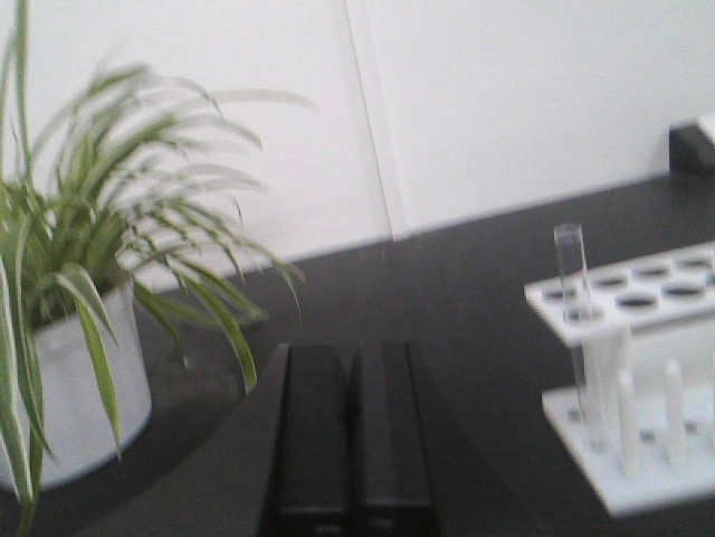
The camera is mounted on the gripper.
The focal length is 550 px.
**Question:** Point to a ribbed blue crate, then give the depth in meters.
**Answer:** There isn't a ribbed blue crate in this view.

**Question:** Distance of pixel [603, 487] from the lens? Reply in plain English.
**Answer:** Somewhere near 0.334 m.

